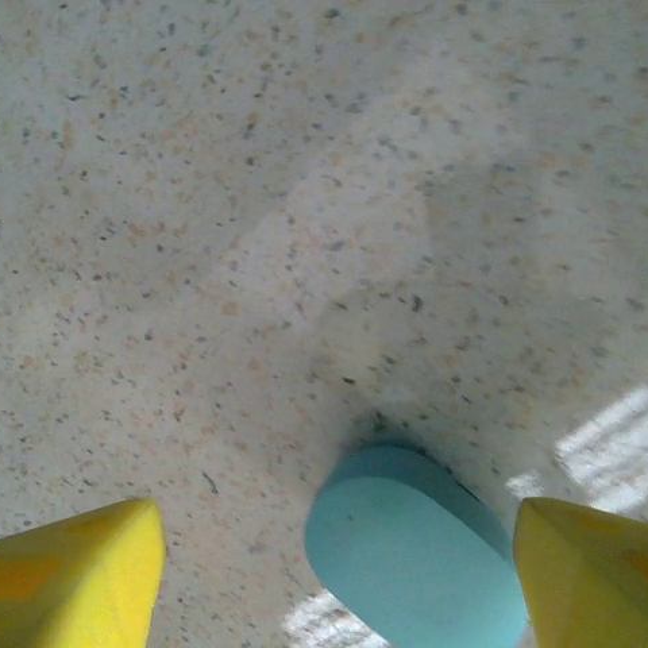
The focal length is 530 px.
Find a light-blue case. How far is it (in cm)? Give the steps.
Location: (416, 547)
Endpoints: (364, 622), (478, 499)
Size in pixels = √((478 − 364)² + (622 − 499)²) = 168 px
Physical size ≈ 4.2 cm
Distance from the camera = focal length × physical size ÷ size in pixels = 530 × 4.2 ÷ 168 = 13.2 cm
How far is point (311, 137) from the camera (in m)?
0.134
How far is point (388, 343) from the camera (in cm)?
14.1
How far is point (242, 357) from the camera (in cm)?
15.3
